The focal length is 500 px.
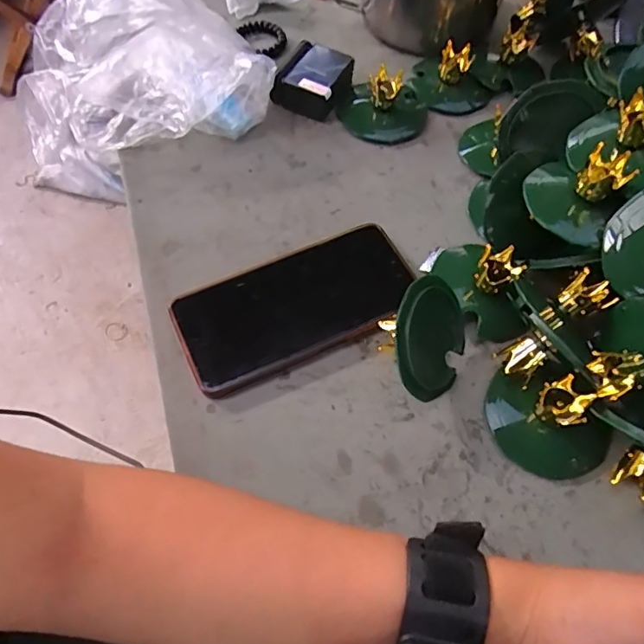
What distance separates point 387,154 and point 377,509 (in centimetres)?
28.5

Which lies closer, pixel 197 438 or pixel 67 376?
pixel 197 438

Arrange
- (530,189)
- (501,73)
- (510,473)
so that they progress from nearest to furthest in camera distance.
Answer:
(510,473) < (530,189) < (501,73)

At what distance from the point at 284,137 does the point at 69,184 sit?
1.053m

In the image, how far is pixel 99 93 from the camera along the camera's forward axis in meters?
0.424

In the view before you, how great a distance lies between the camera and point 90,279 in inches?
46.29

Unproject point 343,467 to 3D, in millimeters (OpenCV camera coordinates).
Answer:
(13, 88, 301)

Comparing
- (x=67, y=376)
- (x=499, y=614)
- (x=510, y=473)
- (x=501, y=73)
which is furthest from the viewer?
(x=67, y=376)

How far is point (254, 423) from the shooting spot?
31.2 centimetres

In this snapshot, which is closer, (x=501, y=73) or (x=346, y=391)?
(x=346, y=391)

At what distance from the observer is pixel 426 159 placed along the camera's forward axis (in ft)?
1.397

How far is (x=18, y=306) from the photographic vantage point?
1.117 metres

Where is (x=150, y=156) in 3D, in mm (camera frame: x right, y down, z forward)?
(-146, -140, 423)

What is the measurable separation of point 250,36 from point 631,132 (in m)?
0.357

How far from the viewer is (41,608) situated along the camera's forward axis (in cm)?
21.0

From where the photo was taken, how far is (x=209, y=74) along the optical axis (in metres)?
0.394

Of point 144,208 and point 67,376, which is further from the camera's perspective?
point 67,376

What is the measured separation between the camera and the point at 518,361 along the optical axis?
31.5 centimetres

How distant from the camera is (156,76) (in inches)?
15.75

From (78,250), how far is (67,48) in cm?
87.2

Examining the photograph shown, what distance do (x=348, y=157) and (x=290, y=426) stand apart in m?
0.237

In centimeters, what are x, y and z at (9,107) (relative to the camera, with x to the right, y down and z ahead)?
(-93.2, -64.0, 149.1)

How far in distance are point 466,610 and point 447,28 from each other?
487 mm
